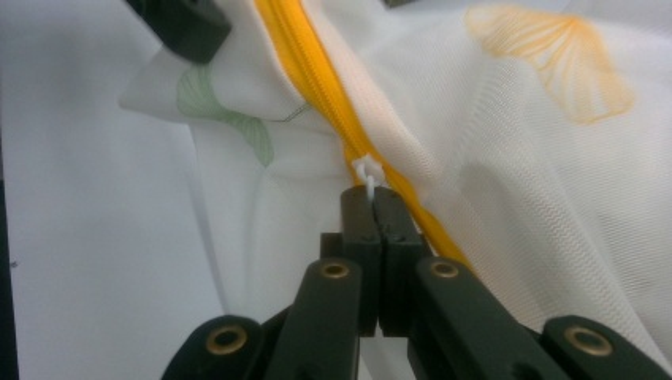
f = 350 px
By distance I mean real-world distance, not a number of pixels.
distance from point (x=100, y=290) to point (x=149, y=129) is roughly 10.0 centimetres
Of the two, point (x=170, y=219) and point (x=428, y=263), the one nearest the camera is point (x=428, y=263).
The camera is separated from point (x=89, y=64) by 24.1 centimetres.
